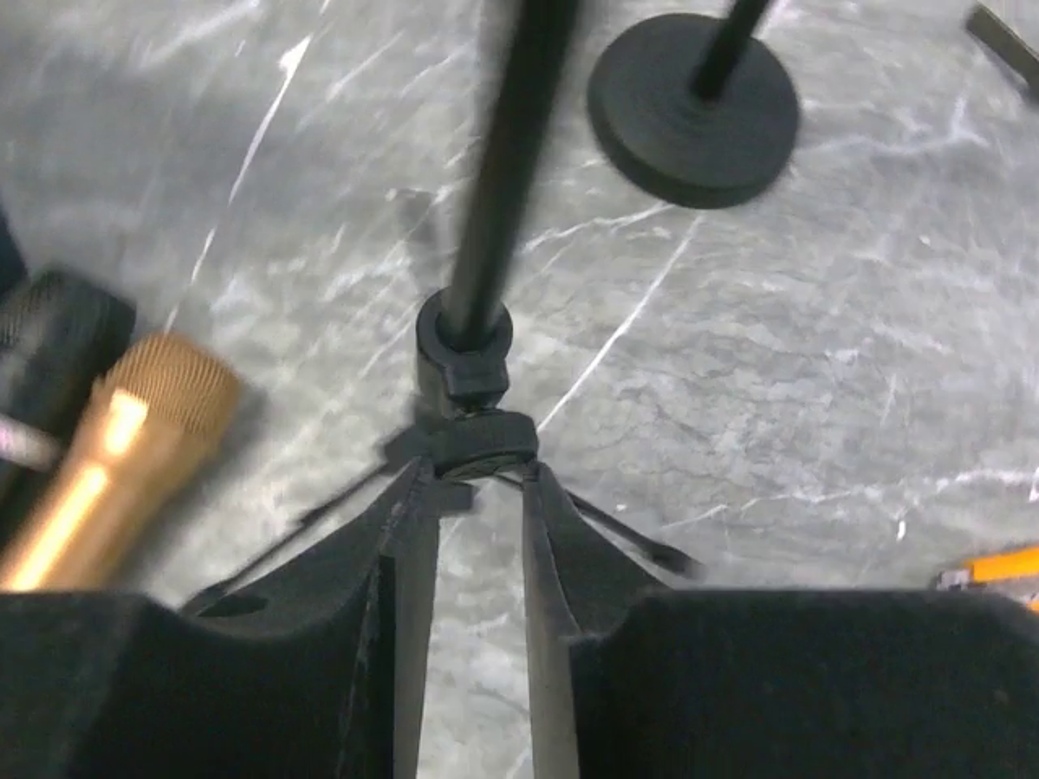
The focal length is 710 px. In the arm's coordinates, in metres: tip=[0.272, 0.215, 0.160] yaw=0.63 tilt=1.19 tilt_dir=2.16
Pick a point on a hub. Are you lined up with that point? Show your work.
Hub: at (479, 440)
Spot straight below the gripper: (479, 474)
Gap right in the image ≈ 0.000 m
Gap up in the image ≈ 0.006 m
Image right, in the arm's axes = (cos(yaw), sin(yaw)) = (cos(0.63), sin(0.63)) = (0.808, 0.589)
Image up, in the arm's axes = (-sin(yaw), cos(yaw)) = (-0.589, 0.808)
Move = gap right × image right + gap up × image up = 0.000 × (0.808, 0.589) + 0.006 × (-0.589, 0.808) = (-0.004, 0.005) m
New position = tip + move = (0.272, 0.215) + (-0.004, 0.005) = (0.268, 0.220) m
Length of the move = √((-0.004)² + 0.005²) = 0.006 m
Lined up (within 0.02 m)? 0.006 < 0.02, so yes
